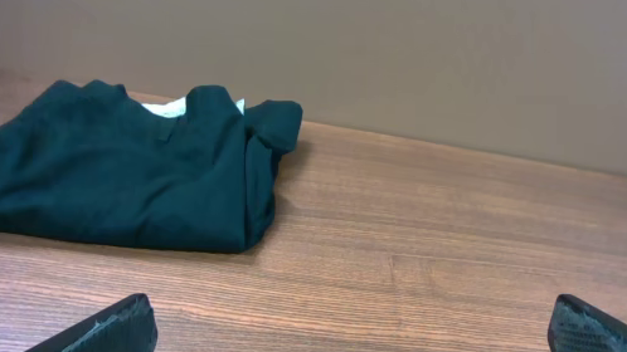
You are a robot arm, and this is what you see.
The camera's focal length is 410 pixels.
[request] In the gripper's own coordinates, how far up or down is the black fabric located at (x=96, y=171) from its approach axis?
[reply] 82 millimeters down
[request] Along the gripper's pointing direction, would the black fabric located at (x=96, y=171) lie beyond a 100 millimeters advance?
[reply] yes
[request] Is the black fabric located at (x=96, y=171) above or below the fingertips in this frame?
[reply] above
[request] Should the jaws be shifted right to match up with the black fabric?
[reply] no
